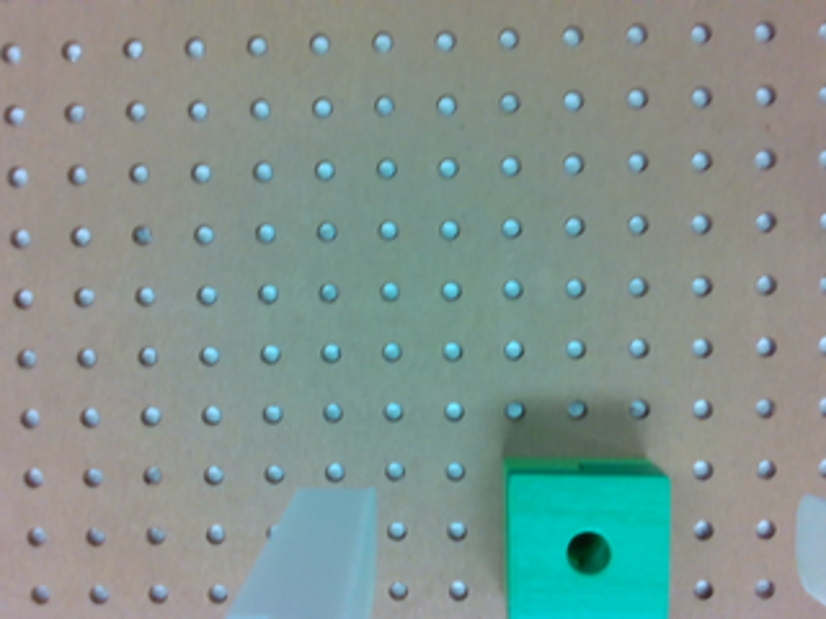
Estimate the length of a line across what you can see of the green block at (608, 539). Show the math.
Actual size ≈ 6.0 cm
Endpoints: (507, 539), (669, 539)
Apparent size = 669 - 507 = 162 px
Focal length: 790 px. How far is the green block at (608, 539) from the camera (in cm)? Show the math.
Distance = focal length · actual size / apparent size = 790 · 6.0 / 162 = 29.3 cm
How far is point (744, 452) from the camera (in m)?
0.325
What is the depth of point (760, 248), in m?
0.320
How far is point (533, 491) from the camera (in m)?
0.296
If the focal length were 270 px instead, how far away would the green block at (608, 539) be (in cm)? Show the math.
Distance = focal length · actual size / apparent size = 270 · 6.0 / 162 = 10.0 cm
